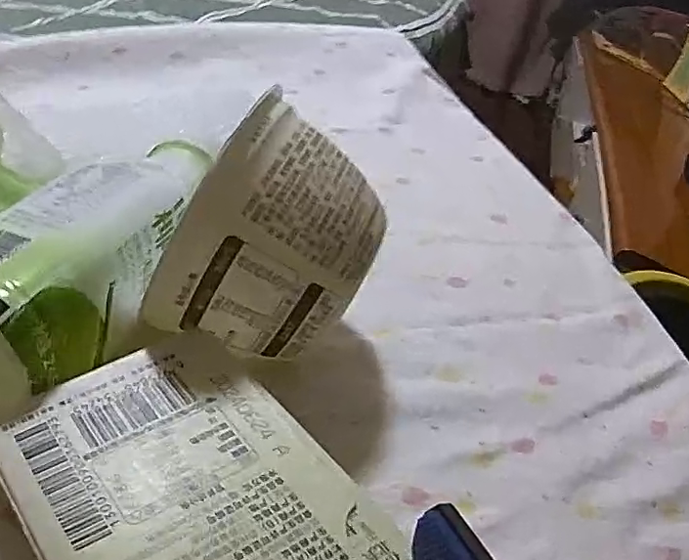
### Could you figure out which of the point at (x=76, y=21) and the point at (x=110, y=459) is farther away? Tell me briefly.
Farther: the point at (x=76, y=21)

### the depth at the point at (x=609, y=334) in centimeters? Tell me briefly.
Depth: 26.6 cm.

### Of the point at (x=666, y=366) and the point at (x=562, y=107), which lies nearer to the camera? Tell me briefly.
The point at (x=666, y=366), it seems.

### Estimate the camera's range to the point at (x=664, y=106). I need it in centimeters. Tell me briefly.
Depth: 141.3 cm.

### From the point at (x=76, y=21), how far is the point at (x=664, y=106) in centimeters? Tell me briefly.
That's roughly 145.7 cm.

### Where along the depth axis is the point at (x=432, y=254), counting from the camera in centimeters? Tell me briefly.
Looks like 28.3 cm.

